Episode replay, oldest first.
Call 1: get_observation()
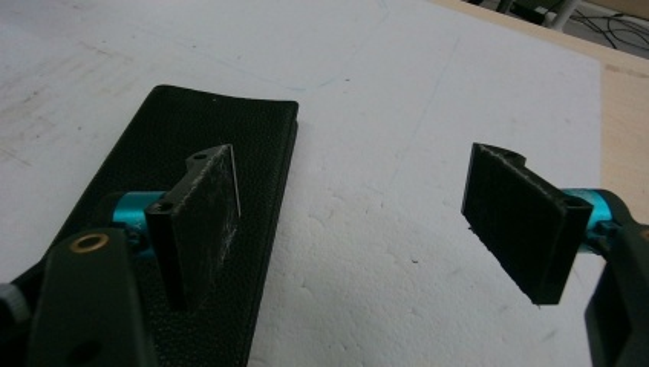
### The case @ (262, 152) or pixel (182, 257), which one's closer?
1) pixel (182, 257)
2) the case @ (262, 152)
1) pixel (182, 257)

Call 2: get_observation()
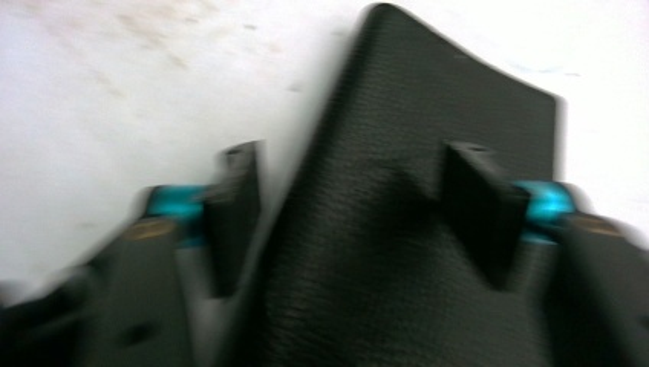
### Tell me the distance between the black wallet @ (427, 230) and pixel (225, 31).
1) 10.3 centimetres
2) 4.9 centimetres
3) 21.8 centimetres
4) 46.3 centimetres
1) 10.3 centimetres

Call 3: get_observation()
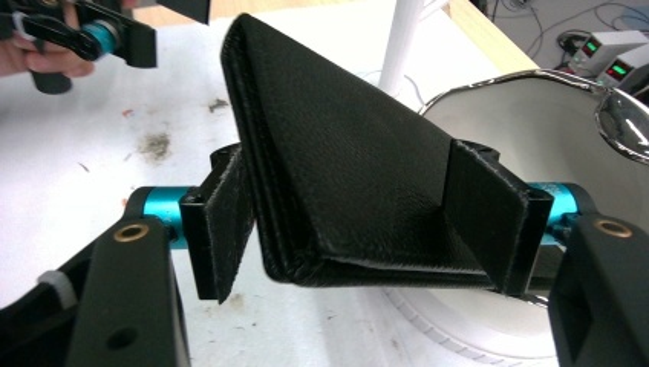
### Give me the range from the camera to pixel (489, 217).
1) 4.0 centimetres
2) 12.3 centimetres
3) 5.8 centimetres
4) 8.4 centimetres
4) 8.4 centimetres

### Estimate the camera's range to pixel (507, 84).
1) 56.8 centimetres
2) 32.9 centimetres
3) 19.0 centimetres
3) 19.0 centimetres

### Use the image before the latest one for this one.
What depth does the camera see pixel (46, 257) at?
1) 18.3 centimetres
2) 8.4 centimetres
2) 8.4 centimetres

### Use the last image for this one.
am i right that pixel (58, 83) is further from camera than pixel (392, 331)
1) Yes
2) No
1) Yes

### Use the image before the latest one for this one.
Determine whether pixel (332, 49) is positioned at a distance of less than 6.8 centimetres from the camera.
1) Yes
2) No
2) No

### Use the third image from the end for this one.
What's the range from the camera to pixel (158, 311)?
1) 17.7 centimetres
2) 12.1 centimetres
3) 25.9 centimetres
2) 12.1 centimetres

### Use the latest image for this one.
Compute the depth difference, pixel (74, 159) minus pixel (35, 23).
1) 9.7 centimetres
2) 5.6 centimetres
1) 9.7 centimetres

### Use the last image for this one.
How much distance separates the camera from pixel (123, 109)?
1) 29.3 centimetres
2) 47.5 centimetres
1) 29.3 centimetres

